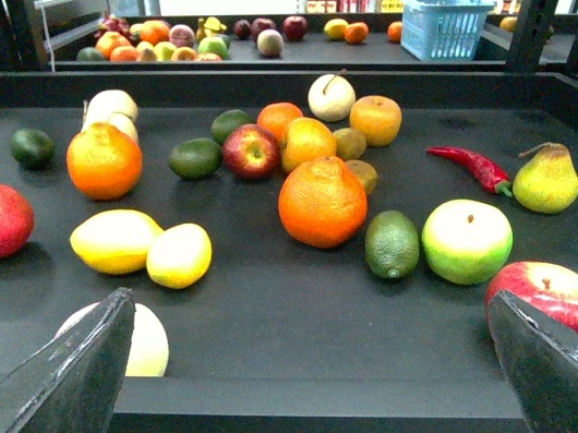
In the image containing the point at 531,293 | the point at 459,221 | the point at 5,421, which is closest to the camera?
the point at 5,421

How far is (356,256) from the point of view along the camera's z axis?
1.637 ft

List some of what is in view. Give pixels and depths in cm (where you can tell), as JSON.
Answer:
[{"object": "smaller lemon", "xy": [180, 255], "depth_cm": 43.0}, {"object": "pale fruit", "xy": [147, 339]}, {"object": "black shelf deck", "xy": [284, 317], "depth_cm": 42.0}, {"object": "green apple", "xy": [466, 241], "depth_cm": 43.3}, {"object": "chilli", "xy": [474, 165], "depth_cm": 67.4}, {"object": "larger lemon", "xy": [117, 241], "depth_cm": 43.5}]

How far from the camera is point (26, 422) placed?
0.063 meters

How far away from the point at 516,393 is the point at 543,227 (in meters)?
0.548

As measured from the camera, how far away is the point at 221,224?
558 millimetres

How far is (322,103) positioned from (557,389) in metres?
0.783

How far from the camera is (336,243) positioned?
50.5 centimetres

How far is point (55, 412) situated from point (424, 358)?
36.1 centimetres

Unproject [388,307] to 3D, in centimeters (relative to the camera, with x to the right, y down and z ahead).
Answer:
(9.8, 8.9, 43.4)

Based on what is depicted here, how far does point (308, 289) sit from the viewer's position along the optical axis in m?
0.454

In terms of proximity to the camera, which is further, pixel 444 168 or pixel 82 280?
pixel 444 168

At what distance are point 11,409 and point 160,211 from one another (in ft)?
1.763

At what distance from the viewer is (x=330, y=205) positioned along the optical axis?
485 millimetres

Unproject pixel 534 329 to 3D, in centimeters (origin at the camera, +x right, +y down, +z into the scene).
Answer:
(4.8, 2.2, 8.6)

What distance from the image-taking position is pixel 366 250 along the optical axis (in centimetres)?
46.8

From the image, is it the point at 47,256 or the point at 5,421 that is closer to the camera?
the point at 5,421

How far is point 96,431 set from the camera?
8.3 centimetres
